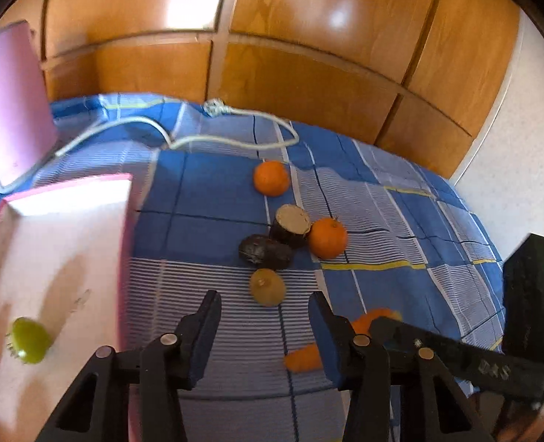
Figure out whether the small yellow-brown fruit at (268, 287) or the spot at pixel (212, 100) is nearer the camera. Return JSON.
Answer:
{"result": "small yellow-brown fruit at (268, 287)"}
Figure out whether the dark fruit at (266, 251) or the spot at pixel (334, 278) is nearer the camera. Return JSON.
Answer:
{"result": "dark fruit at (266, 251)"}
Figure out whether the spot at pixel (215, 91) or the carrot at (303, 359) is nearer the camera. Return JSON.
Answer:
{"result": "carrot at (303, 359)"}
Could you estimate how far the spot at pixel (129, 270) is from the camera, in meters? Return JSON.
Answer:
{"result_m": 0.146}
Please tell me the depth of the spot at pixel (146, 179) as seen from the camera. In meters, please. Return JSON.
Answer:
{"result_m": 0.215}
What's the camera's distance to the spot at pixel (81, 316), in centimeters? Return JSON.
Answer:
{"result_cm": 10.6}
